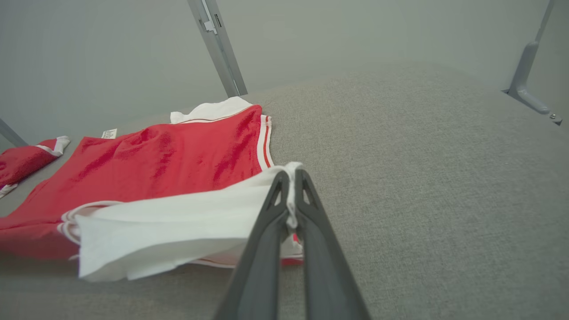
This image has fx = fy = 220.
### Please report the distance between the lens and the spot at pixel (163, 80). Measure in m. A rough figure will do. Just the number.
0.72

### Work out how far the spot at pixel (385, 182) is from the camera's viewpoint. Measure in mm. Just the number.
209

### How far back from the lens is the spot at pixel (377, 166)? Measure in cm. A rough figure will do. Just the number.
22

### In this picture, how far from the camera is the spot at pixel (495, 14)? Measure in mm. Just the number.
588

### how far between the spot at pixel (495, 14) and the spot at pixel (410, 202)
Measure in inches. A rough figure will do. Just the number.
31

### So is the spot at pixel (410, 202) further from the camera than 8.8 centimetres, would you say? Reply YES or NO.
YES

